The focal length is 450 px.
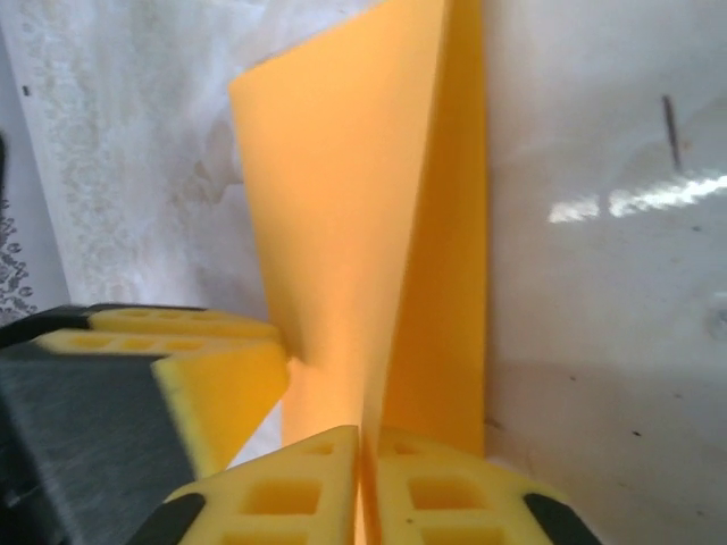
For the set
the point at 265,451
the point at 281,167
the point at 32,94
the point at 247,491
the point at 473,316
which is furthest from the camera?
the point at 32,94

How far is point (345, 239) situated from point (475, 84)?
48 millimetres

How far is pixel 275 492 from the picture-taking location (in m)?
0.07

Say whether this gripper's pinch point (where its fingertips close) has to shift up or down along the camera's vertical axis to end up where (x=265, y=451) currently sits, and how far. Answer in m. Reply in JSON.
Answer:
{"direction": "down", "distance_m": 0.038}

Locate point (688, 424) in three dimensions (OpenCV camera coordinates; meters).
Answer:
(0.049, 0.022, 0.067)

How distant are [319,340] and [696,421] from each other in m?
0.09

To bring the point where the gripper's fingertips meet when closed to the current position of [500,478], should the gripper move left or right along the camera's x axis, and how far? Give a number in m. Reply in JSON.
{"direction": "right", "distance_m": 0.020}

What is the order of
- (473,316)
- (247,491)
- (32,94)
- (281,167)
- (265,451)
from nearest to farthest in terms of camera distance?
(247,491)
(473,316)
(281,167)
(265,451)
(32,94)

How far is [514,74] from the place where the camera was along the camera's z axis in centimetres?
7.7

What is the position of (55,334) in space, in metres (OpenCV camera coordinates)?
(-0.081, 0.015, 0.115)

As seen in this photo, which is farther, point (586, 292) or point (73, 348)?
point (73, 348)

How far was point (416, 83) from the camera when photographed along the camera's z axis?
0.09 m

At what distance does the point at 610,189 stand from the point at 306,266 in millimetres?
82

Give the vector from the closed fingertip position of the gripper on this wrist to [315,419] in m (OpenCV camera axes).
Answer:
(-0.016, 0.009, 0.045)

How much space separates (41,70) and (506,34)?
0.47 meters

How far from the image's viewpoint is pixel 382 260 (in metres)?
0.10

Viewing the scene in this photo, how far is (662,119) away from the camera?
6.2cm

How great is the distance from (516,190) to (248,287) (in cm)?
11.6

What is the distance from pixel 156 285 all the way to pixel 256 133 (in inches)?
6.22

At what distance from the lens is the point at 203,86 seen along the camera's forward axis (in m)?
0.16

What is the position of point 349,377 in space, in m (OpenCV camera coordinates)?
(-0.004, 0.027, 0.120)

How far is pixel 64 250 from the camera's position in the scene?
50.3cm

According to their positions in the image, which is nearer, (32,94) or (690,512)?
(690,512)

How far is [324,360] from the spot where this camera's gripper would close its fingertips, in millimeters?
39

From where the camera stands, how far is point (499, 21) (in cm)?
7.7

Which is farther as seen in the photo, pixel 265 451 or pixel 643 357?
pixel 265 451

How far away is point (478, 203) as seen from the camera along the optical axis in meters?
0.08
